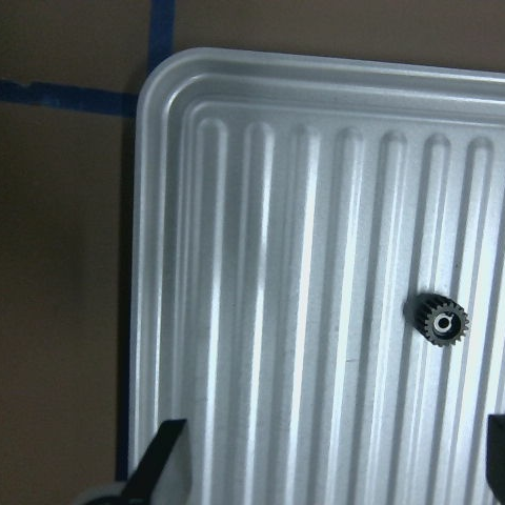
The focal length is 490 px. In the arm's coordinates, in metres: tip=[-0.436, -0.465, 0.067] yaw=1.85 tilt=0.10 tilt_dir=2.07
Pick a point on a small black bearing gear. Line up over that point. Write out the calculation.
Small black bearing gear: at (440, 320)
Going straight down, the gripper lands at: (311, 364)
Offset right in the image: about 0.059 m
Offset up in the image: about 0.020 m
Image right, in the arm's axes = (cos(yaw), sin(yaw)) = (cos(1.85), sin(1.85)) = (-0.276, 0.961)
Image up, in the arm's axes = (-sin(yaw), cos(yaw)) = (-0.961, -0.276)
Move = offset right * image right + offset up * image up = 0.059 * (-0.276, 0.961) + 0.020 * (-0.961, -0.276) = (-0.036, 0.051) m
Target = tip + move = (-0.436, -0.465) + (-0.036, 0.051) = (-0.472, -0.414) m
Distance to move = sqrt((-0.036)^2 + 0.051^2) = 0.062 m
Already lined up (within 0.02 m)? 0.062 >= 0.02, so no
